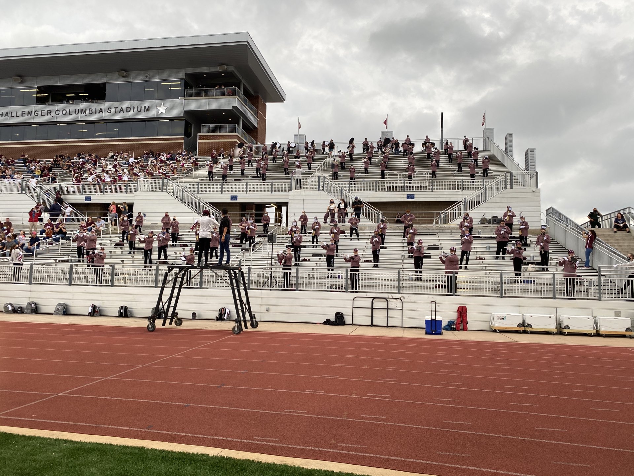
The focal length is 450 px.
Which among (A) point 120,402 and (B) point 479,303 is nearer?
(A) point 120,402

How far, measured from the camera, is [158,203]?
2975 centimetres

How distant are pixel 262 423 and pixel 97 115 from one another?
47.6 meters

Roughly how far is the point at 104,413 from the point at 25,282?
1533cm

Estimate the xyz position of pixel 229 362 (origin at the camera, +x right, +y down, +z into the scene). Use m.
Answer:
(-1.77, 2.53, 9.23)

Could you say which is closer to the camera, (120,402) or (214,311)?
(120,402)

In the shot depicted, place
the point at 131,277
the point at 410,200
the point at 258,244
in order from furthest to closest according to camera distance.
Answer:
1. the point at 410,200
2. the point at 258,244
3. the point at 131,277

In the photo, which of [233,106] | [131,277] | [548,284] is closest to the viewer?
[548,284]

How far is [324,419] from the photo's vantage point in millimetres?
5824

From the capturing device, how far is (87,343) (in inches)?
446

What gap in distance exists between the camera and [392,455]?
4.73 metres

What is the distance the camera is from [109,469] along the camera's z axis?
413 centimetres

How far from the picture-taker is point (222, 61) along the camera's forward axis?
144ft

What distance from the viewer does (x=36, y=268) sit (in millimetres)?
18203

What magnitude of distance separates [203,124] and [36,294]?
3155cm

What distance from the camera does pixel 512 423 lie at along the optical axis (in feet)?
19.0

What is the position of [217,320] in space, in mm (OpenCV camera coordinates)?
(-3596, 2978, 16297)

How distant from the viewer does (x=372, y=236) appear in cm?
2005

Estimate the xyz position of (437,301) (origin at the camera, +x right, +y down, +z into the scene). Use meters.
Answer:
(4.09, 2.14, 15.33)

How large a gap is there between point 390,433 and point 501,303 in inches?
429

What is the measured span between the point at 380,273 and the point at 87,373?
10061mm

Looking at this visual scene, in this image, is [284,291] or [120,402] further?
[284,291]

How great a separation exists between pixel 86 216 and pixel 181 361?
26096mm
